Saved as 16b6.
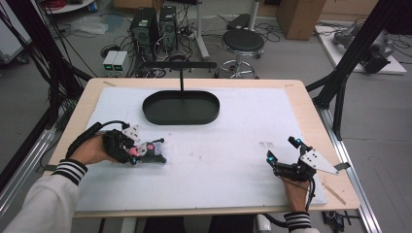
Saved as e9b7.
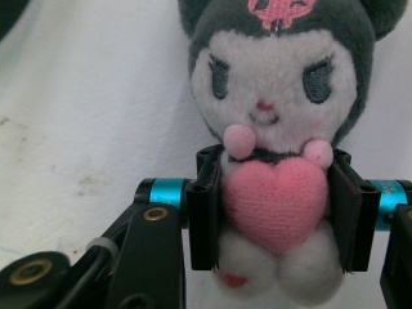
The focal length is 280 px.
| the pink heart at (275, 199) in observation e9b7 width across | 2.6 cm |
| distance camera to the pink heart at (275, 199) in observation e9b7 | 6.7 cm |
